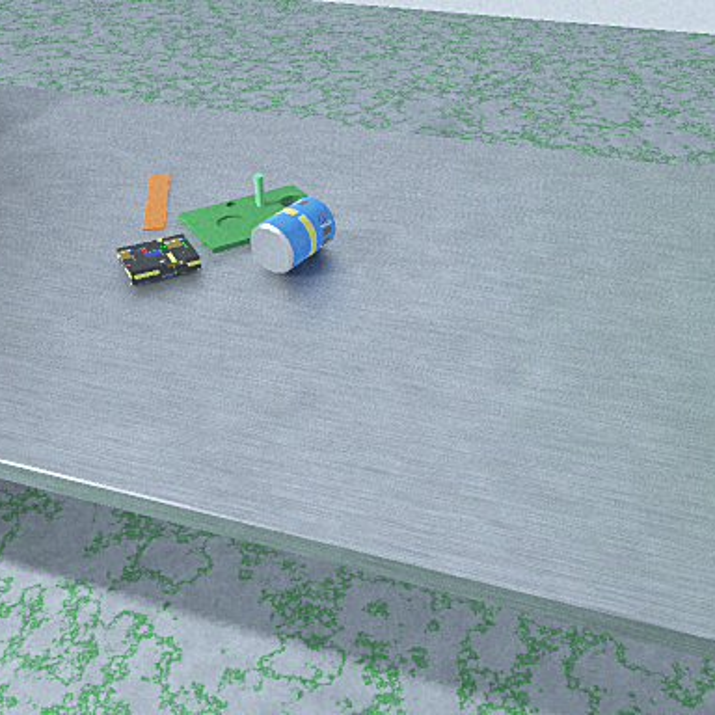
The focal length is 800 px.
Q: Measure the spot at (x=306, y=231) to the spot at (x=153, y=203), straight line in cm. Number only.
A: 33.1
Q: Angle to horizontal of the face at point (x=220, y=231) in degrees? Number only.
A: 5
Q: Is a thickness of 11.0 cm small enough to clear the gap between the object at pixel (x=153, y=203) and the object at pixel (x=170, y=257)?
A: no
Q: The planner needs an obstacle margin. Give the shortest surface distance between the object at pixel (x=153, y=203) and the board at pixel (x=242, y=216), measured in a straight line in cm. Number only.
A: 1.9
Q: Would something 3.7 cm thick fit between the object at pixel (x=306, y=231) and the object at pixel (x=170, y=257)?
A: yes
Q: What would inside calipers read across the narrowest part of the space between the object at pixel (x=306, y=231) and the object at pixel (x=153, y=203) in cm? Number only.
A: 18.6
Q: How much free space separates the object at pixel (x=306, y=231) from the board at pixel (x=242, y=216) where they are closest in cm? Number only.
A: 2.7
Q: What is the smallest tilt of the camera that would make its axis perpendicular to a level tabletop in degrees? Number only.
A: 54
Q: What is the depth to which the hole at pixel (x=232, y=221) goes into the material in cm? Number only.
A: 0.4
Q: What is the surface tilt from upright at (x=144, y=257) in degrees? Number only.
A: 89
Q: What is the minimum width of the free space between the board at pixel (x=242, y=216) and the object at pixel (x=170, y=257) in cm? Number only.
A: 2.6
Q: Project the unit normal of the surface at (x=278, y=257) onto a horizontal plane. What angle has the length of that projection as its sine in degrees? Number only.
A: 90
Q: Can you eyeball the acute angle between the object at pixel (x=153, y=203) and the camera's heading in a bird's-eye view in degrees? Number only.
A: 8
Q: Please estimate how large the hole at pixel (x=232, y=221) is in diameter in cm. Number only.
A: 4.8
